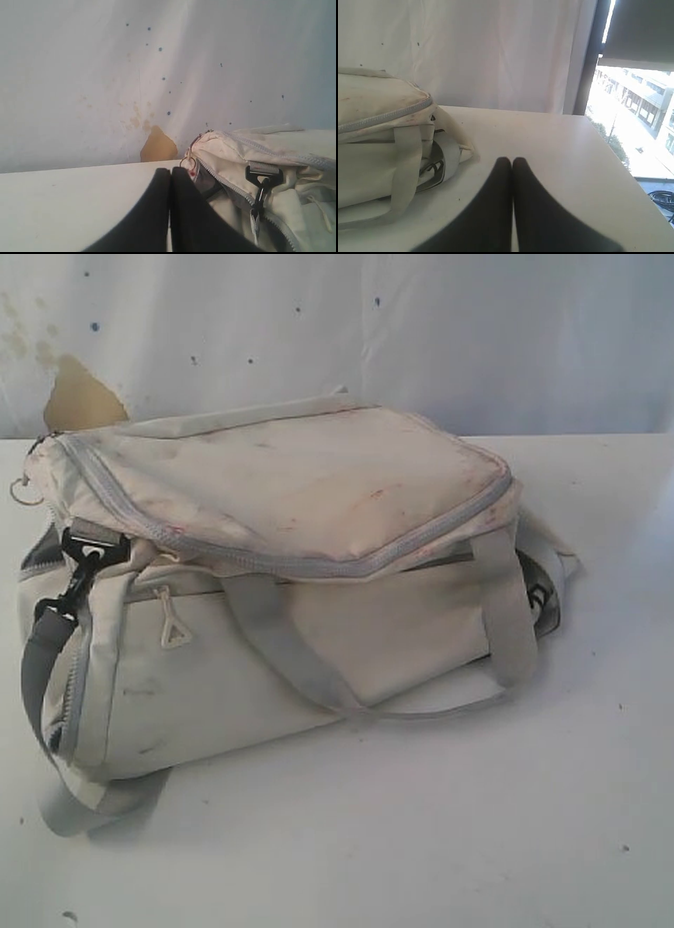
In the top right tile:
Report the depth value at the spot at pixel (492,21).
72.3 cm from the camera.
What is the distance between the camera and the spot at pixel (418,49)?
That's 74.4 cm.
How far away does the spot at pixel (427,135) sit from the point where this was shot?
Looks like 45.0 cm.
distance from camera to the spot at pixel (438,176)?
Around 42.1 cm.
